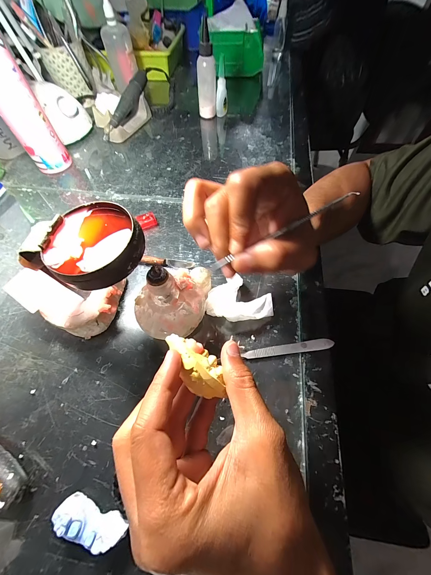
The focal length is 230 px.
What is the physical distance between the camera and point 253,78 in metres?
0.648

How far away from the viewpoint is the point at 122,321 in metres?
0.292

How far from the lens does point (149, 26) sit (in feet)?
1.819

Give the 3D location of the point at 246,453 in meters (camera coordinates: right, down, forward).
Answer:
(0.017, 0.090, 0.125)

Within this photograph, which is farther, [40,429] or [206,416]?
[40,429]

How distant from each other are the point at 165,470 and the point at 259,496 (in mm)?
49

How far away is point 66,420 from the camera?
0.786ft

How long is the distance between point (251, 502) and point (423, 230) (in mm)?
343

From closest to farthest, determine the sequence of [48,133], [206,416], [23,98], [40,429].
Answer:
1. [206,416]
2. [40,429]
3. [23,98]
4. [48,133]

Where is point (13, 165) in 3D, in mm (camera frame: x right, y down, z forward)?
(-405, -245, 462)

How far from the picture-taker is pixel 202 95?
49.7cm

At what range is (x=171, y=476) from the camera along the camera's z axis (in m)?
0.110

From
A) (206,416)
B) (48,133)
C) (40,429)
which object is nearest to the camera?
(206,416)

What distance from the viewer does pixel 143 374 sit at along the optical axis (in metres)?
0.260

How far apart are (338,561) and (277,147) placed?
575mm

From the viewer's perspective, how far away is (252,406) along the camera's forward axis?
0.454ft

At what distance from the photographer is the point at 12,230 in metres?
0.376

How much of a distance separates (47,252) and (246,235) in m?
0.152

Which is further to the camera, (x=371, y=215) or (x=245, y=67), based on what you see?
(x=245, y=67)

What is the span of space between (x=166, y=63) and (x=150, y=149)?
0.317 meters

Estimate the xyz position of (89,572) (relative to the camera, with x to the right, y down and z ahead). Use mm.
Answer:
(-102, 232, 187)

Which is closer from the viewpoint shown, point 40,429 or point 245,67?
point 40,429

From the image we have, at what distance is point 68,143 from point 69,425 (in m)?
0.526
